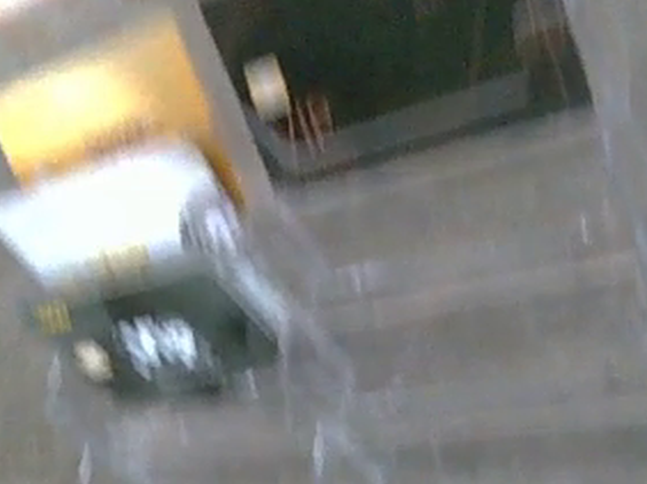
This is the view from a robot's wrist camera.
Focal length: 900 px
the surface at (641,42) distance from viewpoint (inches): 11
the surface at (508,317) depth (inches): 10
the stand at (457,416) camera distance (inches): 10
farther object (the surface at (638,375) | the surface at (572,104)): surface at (638,375)
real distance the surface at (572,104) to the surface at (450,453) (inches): 4
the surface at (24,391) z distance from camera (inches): 16
